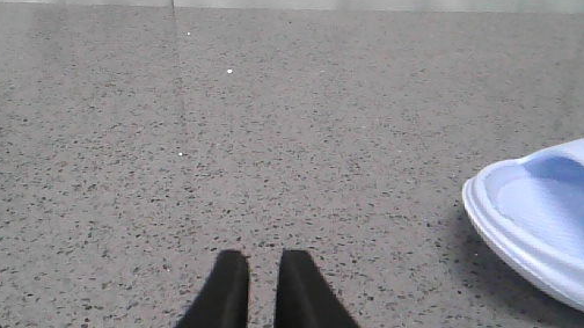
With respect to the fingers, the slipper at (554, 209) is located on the right.
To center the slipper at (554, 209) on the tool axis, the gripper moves 12.4 centimeters to the right and 4.5 centimeters down.
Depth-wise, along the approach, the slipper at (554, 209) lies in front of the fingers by 11.7 centimeters.
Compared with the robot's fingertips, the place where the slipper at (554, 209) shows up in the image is higher.
